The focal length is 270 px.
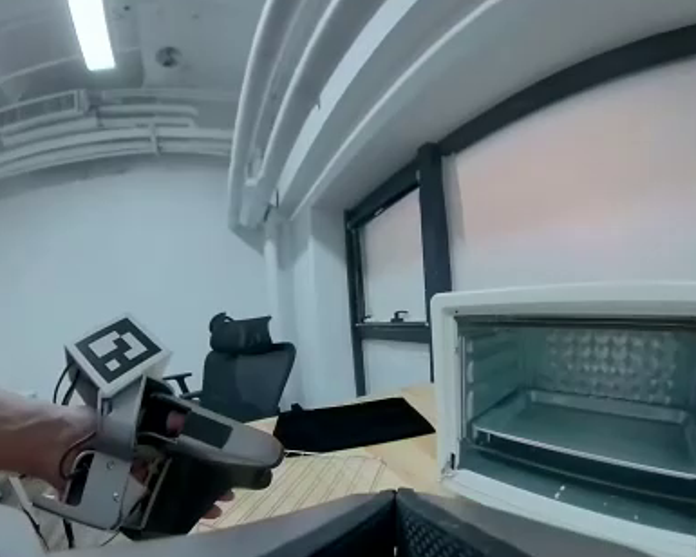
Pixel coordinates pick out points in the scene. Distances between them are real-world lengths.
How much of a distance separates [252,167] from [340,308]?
1290mm

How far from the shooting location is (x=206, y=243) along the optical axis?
102.77 inches

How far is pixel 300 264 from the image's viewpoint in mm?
2207

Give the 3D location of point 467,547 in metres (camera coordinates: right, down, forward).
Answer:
(0.029, 0.069, 0.044)

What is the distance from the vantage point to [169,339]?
2.316m

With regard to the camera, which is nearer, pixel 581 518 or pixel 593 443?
pixel 581 518

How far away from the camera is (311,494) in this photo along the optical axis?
12.22 inches

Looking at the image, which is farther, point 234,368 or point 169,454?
point 234,368

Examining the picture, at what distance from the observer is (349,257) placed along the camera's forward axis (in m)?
2.016

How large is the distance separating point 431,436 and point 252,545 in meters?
0.495

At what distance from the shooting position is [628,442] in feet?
0.615

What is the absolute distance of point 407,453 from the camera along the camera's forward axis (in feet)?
1.303

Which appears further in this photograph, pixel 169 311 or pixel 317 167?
pixel 169 311

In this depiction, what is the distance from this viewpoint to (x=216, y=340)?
1.253 m

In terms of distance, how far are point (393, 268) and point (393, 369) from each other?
618 mm

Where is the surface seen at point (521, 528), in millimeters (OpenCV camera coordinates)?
(49, 70, 46)

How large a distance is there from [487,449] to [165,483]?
38.1 centimetres

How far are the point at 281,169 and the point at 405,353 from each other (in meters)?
1.412

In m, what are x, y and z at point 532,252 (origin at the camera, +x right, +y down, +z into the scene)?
(0.629, -0.123, 0.836)

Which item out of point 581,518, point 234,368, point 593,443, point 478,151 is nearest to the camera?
point 581,518

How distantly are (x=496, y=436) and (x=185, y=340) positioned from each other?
8.915 ft

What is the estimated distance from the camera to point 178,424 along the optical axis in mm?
173

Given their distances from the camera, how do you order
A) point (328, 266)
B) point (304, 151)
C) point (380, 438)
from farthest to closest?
point (328, 266), point (304, 151), point (380, 438)
